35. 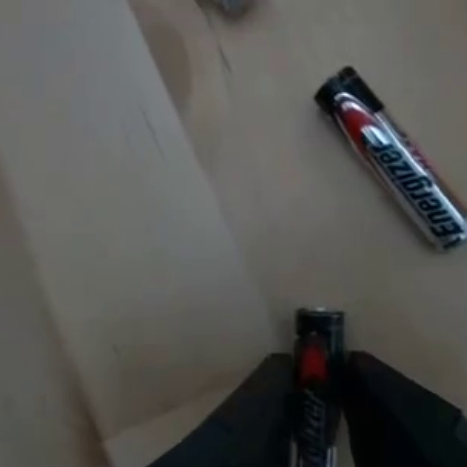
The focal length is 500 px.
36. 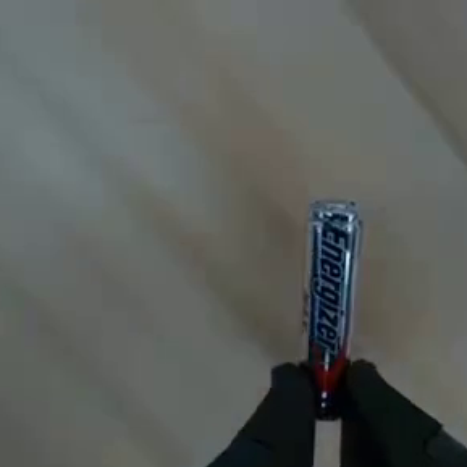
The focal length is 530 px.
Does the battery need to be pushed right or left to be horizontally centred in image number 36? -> left
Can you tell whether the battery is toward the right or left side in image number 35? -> right
